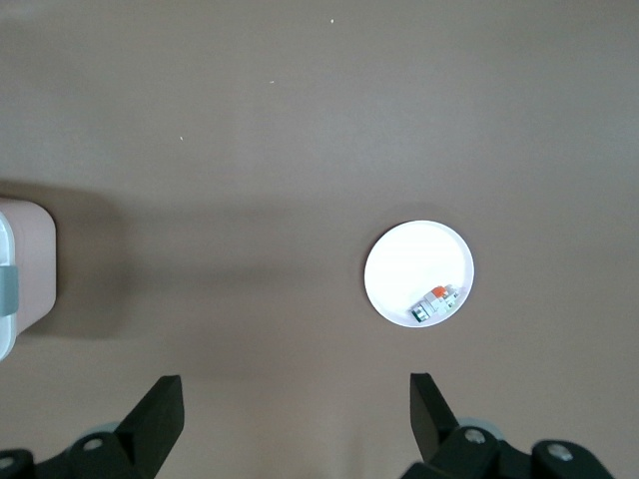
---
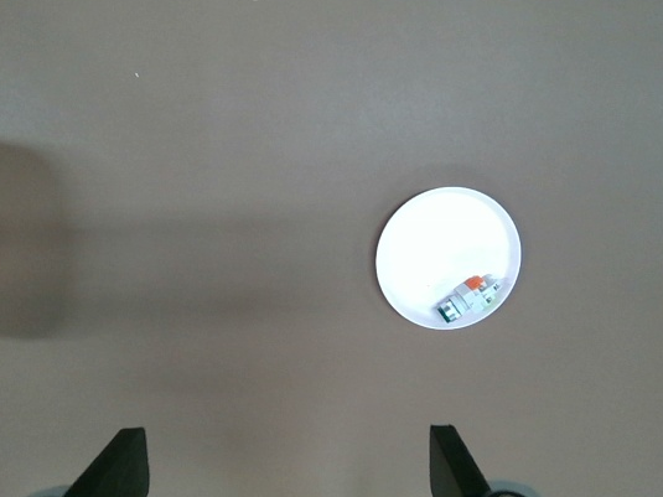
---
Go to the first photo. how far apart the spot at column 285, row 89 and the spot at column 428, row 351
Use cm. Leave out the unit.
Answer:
51
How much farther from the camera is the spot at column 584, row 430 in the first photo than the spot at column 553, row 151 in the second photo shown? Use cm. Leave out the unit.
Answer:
12
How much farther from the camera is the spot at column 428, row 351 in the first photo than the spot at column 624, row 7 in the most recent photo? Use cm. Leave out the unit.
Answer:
11
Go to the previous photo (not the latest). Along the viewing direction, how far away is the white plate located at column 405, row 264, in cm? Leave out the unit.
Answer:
65
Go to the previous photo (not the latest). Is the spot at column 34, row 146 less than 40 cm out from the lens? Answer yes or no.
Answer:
No
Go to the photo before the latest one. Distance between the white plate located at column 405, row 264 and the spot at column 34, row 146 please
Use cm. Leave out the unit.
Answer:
63
